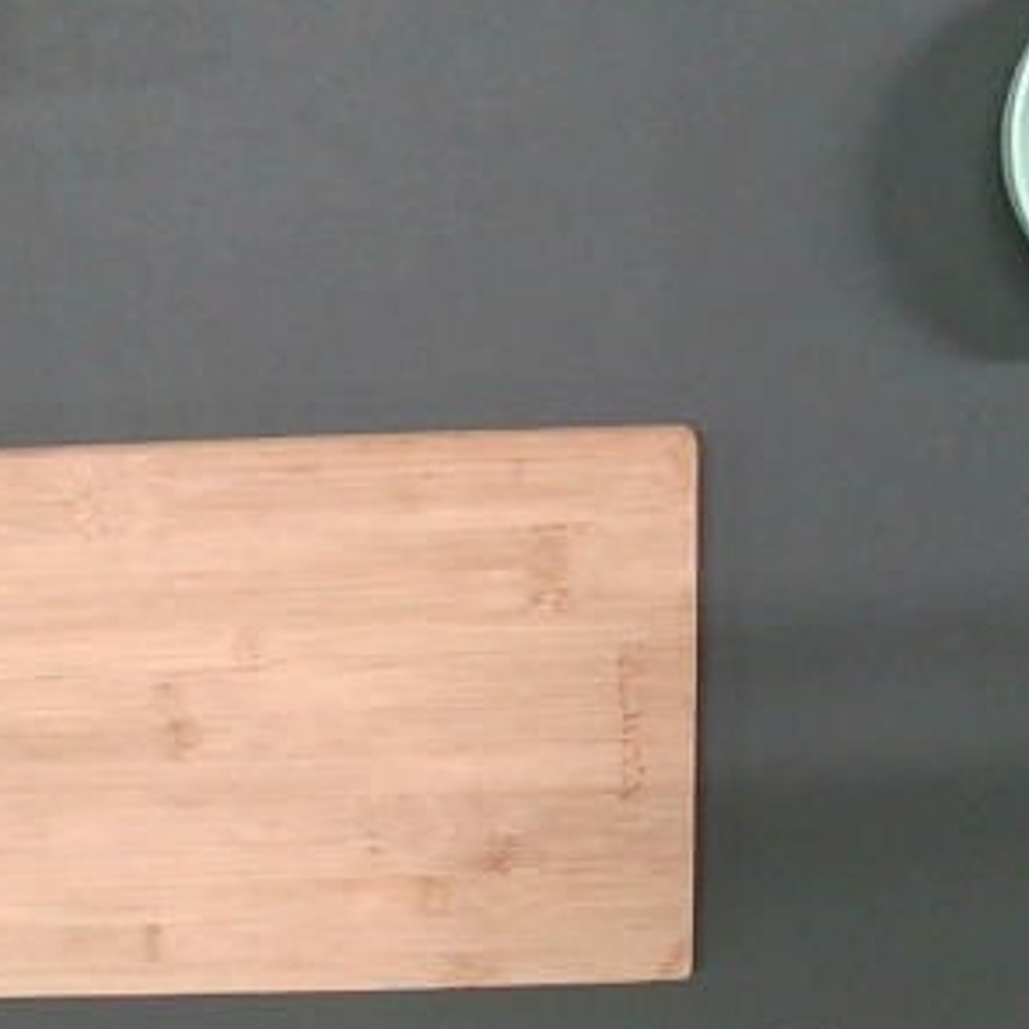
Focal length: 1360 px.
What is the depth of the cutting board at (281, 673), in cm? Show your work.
Actual span ≈ 23.9 cm
Endpoints: (275, 437), (291, 990)
Apparent span = √((291 - 275)² + (990 - 437)²) = 553 px
Depth = focal length × actual span / apparent span = 1360 × 23.9 / 553 = 58.8 cm
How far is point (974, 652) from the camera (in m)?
0.56
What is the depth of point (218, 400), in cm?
53.3
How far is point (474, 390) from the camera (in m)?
0.53
